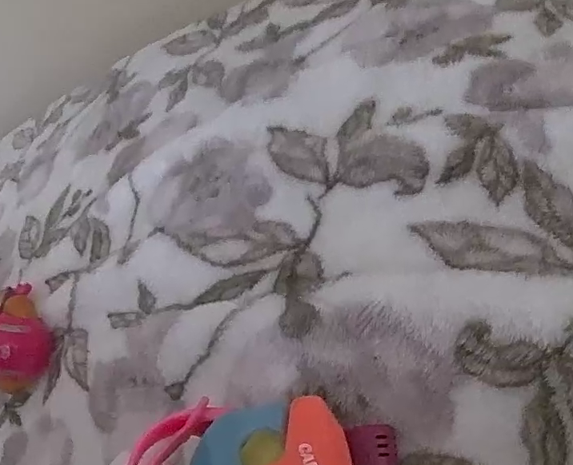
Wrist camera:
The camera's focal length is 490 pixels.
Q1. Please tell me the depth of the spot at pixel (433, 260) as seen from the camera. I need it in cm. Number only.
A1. 15.5

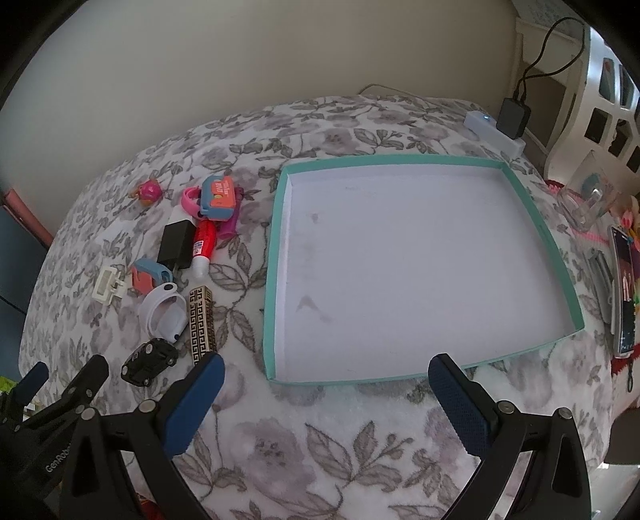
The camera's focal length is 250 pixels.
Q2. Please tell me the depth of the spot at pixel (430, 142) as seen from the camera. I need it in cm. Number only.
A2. 30.5

